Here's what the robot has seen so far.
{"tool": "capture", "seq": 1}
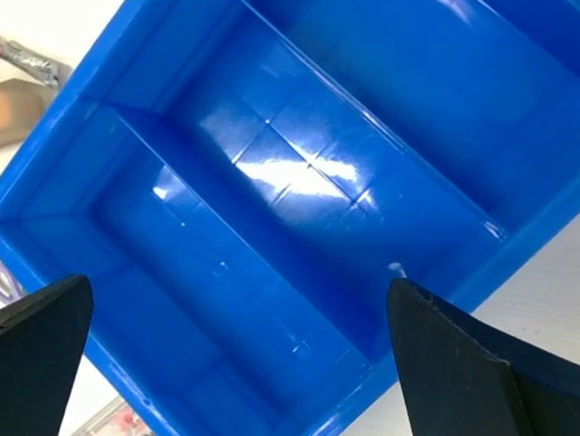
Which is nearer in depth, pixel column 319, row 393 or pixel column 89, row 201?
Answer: That would be pixel column 319, row 393.
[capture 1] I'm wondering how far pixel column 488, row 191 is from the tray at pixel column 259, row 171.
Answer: roughly 0.124 m
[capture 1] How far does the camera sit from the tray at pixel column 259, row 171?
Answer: Its depth is about 0.302 m.
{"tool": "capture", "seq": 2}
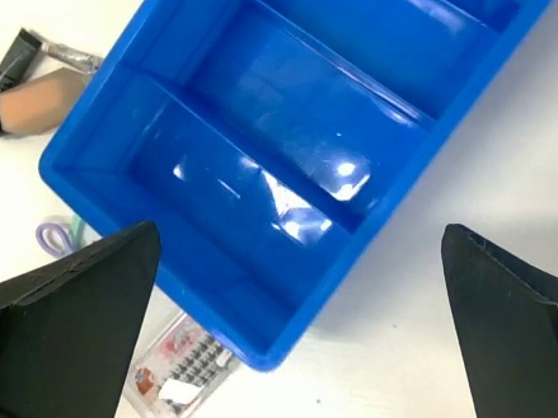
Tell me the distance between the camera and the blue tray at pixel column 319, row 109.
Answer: About 0.353 m from the camera.
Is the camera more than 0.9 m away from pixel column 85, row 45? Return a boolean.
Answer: False
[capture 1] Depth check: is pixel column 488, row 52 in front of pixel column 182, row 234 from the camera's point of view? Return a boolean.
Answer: True
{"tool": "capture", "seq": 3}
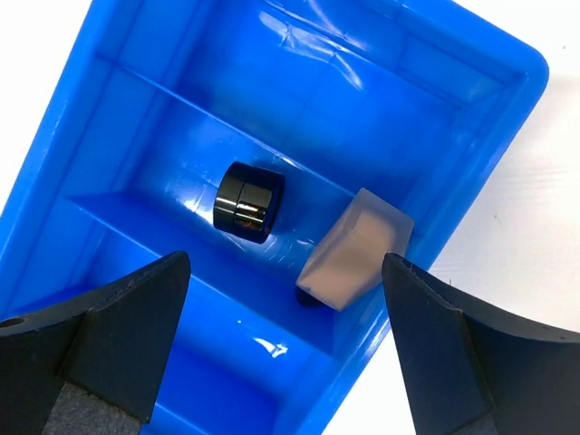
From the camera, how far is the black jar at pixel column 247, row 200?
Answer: Approximately 0.206 m.
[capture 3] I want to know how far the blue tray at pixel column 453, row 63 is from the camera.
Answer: I'd estimate 0.173 m.
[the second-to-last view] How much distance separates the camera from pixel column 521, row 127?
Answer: Roughly 0.318 m from the viewpoint.
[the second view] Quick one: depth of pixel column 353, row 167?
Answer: Roughly 0.347 m.
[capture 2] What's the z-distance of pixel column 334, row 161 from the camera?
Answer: Close to 0.352 m.
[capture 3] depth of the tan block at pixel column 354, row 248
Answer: It's roughly 0.170 m from the lens.
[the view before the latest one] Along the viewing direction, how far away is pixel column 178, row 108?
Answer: Depth: 0.383 m.
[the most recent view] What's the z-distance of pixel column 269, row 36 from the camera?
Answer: Somewhere near 0.235 m.
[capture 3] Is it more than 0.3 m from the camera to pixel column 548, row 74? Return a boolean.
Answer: False
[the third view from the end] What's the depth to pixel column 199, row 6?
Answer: Approximately 0.257 m.
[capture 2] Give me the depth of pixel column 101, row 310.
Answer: Looks like 0.117 m.
